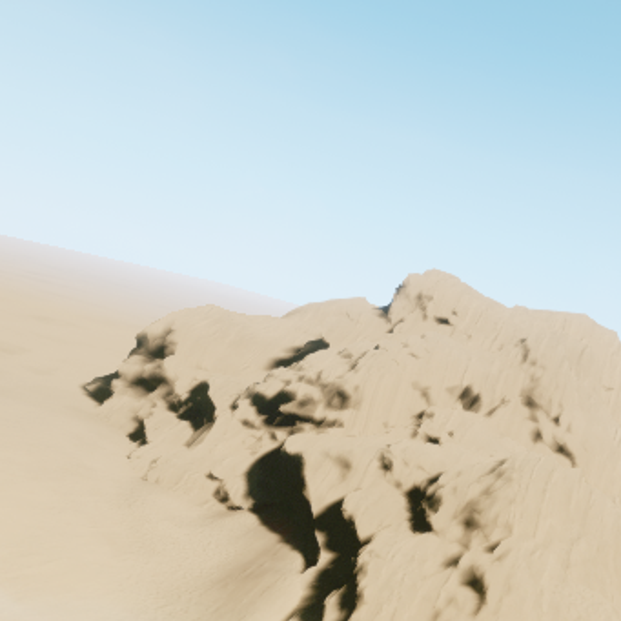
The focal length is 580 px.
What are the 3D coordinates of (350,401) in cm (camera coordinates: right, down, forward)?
(374, 844, 5162)

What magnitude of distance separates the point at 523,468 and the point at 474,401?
18384 millimetres

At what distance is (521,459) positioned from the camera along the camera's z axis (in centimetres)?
3679

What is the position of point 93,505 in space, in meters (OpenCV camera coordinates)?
(-15.35, 14.23, 42.42)

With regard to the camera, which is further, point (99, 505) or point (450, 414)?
point (450, 414)

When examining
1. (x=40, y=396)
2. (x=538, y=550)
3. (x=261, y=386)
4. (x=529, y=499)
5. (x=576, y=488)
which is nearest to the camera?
(x=538, y=550)

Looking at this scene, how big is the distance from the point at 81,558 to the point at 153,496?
12885mm

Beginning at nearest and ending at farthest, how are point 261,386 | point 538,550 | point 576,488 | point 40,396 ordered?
point 538,550, point 576,488, point 261,386, point 40,396

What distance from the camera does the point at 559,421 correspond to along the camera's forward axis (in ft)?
167

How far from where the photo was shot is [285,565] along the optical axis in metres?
37.7

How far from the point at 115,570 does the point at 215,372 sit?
3472 cm

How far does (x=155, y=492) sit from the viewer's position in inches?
1925

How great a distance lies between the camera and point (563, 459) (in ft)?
160

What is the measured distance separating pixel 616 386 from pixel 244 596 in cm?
4803

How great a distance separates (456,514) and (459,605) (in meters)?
7.76

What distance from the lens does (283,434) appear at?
54.5 metres

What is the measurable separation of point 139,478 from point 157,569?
16.2 m

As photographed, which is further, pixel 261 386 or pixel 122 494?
pixel 261 386

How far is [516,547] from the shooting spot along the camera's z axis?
29.7m

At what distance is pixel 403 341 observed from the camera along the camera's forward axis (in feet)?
183

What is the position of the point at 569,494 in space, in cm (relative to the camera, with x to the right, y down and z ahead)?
(1736, 1247, 3681)

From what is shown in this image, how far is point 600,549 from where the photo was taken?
33.9 metres

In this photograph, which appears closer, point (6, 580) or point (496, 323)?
point (6, 580)
